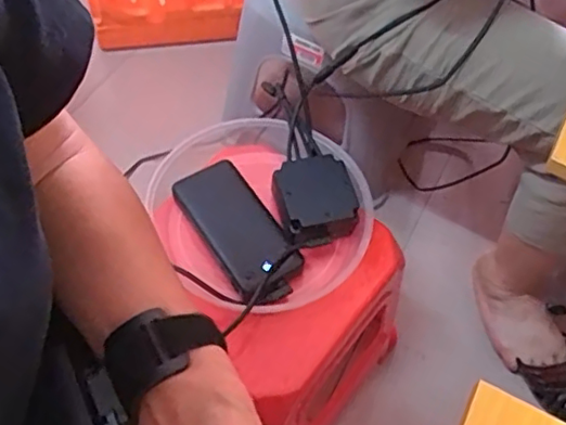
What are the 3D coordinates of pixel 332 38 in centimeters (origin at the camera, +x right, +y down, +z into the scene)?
(5.4, -19.1, 69.9)

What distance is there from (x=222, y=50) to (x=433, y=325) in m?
0.619

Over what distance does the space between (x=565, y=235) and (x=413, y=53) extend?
256 mm

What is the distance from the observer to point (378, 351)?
87.1cm

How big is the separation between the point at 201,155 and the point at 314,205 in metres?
0.461

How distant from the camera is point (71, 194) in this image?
34.6 centimetres

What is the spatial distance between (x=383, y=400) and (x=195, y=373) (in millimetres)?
651

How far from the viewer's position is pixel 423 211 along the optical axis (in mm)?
1046

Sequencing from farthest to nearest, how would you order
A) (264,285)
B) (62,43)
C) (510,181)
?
(510,181), (264,285), (62,43)

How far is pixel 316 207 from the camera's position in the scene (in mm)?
655

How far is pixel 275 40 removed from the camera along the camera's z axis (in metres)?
0.842

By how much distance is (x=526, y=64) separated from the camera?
0.618 meters

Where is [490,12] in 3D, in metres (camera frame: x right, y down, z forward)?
(0.210, -0.202, 0.636)

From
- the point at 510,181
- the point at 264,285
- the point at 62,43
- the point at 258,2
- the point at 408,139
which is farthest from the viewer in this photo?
the point at 408,139

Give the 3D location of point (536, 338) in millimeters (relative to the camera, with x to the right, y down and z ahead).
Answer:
(345, 172, 865)

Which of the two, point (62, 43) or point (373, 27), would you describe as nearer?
point (62, 43)

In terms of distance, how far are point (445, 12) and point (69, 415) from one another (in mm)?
515

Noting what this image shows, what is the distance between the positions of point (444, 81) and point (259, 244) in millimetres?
253

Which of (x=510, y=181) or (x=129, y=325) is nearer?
(x=129, y=325)

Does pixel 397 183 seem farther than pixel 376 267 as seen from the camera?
Yes

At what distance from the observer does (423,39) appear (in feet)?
2.115

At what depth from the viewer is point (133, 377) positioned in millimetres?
306

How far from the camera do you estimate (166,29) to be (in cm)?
114.5
